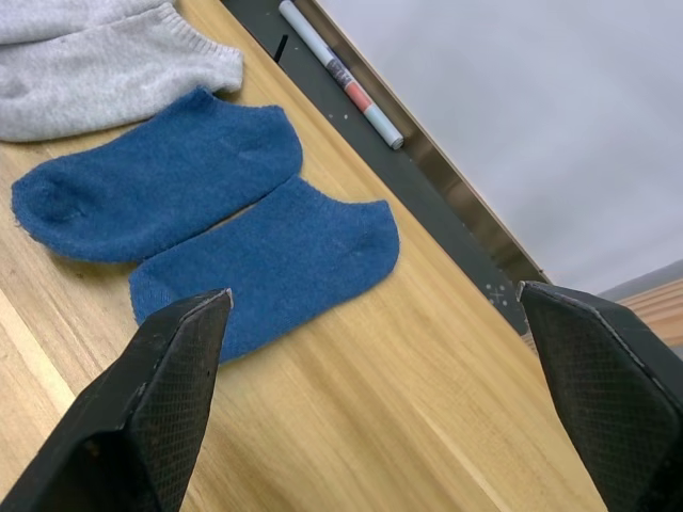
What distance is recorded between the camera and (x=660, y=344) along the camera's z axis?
0.07 metres

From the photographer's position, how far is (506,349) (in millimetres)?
265

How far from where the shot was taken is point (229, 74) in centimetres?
30.1

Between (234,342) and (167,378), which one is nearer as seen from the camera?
(167,378)

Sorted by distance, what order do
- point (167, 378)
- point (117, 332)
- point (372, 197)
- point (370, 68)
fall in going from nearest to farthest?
point (167, 378) → point (117, 332) → point (372, 197) → point (370, 68)

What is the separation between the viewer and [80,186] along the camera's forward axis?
8.62 inches

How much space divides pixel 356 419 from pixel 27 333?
0.544ft

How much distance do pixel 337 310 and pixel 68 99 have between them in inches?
8.30

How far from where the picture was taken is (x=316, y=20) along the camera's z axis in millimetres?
1252

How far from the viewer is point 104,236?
0.711 feet

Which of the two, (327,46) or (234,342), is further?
(327,46)

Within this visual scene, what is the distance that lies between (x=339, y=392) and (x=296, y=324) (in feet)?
0.14

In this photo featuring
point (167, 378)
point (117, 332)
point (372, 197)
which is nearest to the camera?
point (167, 378)

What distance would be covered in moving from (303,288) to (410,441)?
3.98 inches

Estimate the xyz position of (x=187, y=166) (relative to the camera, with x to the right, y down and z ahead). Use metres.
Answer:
(-0.095, -0.052, 0.250)

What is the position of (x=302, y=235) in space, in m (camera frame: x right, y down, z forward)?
(-0.025, -0.010, 0.254)

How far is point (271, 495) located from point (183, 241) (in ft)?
0.46

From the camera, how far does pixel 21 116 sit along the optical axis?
0.24m

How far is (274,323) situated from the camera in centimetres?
22.6

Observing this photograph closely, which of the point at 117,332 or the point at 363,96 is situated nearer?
the point at 117,332

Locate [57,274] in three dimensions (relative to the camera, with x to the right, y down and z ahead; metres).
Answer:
(-0.144, 0.011, 0.205)

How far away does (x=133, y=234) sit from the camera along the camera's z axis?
0.22m

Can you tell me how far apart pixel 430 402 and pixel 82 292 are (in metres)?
0.19
